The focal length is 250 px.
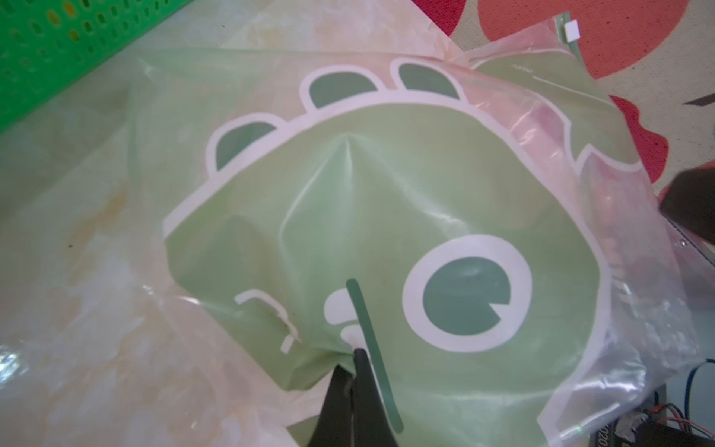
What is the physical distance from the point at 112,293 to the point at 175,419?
0.210ft

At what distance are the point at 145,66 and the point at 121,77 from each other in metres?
0.015

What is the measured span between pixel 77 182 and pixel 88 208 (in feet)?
0.046

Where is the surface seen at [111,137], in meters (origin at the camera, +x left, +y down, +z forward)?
(0.133, -0.042, 0.136)

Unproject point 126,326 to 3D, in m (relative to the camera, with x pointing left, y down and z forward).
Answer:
(0.109, 0.048, 0.119)

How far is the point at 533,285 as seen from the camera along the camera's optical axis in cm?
9.6

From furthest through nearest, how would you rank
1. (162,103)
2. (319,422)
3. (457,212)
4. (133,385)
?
(162,103) > (133,385) > (457,212) > (319,422)

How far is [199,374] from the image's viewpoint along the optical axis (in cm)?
12.5

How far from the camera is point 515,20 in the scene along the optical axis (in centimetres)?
27.4

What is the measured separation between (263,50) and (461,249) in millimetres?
190

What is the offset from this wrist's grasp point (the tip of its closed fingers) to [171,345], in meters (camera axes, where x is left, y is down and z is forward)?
(0.091, 0.008, 0.028)

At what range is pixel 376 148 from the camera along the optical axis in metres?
0.088

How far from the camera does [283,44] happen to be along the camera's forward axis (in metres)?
0.191

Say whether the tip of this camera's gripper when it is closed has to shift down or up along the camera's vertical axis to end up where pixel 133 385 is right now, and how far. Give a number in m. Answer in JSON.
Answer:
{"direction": "down", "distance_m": 0.021}

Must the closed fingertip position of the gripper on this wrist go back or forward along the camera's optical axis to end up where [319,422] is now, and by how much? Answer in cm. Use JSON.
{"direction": "back", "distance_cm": 3.3}

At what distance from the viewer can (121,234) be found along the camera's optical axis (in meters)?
0.127

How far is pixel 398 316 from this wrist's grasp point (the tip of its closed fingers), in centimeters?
2.4

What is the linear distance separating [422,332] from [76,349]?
15.2 centimetres

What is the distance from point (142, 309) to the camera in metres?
0.123

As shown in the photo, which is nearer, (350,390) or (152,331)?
(350,390)

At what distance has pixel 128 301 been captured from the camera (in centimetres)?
12.2

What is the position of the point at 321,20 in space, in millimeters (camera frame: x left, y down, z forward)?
(28, -159, 212)

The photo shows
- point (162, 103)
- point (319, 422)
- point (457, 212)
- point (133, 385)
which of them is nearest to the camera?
point (319, 422)

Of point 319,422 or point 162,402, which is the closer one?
point 319,422

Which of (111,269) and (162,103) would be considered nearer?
(111,269)

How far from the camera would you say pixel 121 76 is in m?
0.146

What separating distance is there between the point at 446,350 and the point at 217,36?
0.227 m
